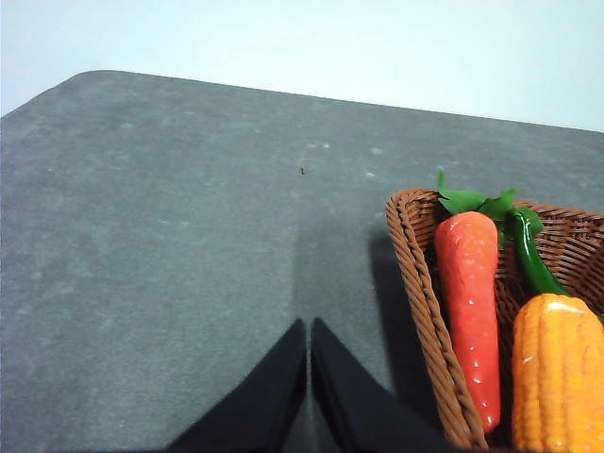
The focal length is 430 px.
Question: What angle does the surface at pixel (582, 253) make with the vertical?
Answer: 19°.

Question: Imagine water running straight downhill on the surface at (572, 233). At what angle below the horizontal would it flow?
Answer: 70°.

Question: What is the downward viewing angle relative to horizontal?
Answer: 33°.

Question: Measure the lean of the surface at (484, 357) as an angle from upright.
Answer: 68°.

